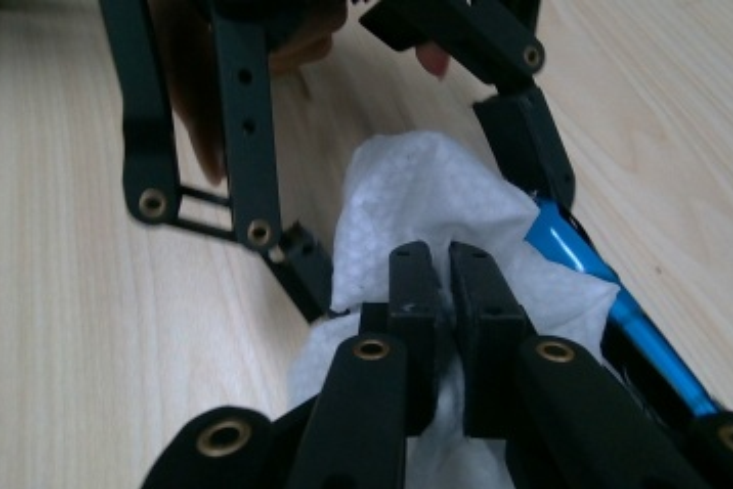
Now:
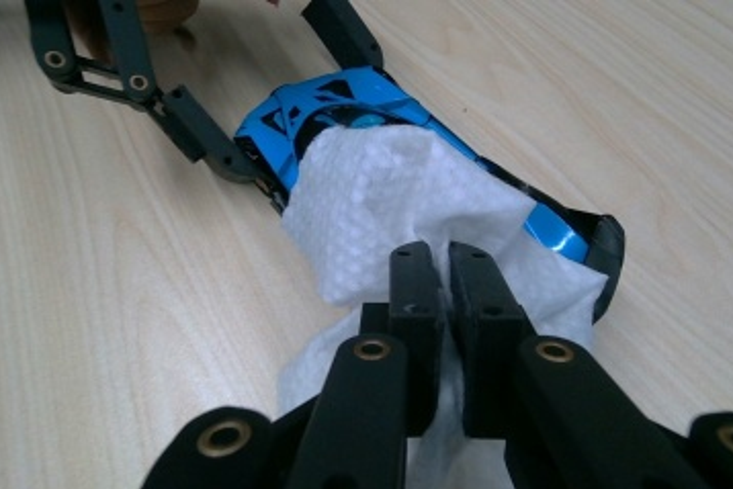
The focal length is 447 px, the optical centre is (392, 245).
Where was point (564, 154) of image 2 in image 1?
out of view
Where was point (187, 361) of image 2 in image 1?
out of view
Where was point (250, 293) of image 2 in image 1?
out of view
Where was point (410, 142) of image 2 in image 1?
moved
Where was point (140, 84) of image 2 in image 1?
[262, 231]
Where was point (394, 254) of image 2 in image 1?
moved
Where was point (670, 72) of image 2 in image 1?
out of view
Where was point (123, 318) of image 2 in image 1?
out of view
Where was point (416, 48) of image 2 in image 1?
[592, 154]
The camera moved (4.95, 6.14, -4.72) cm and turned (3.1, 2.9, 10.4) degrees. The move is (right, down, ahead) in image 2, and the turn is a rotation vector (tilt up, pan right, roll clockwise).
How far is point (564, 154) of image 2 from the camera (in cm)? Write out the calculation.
Same point in image 1: out of view, so can't triangulate
Estimated depth: about 18.5 cm
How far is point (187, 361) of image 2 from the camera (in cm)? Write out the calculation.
Same point in image 1: out of view, so can't triangulate
Estimated depth: about 14.4 cm
